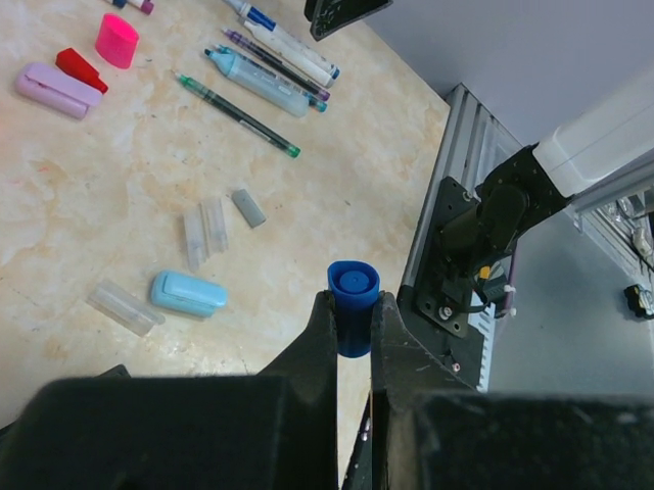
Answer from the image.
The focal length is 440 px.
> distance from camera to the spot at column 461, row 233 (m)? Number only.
0.44
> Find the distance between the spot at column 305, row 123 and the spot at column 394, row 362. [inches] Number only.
15
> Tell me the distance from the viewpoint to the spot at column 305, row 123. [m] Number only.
0.44
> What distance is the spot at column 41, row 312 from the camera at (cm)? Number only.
26
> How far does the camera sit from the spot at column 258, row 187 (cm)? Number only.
38
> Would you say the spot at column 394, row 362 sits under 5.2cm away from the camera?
No
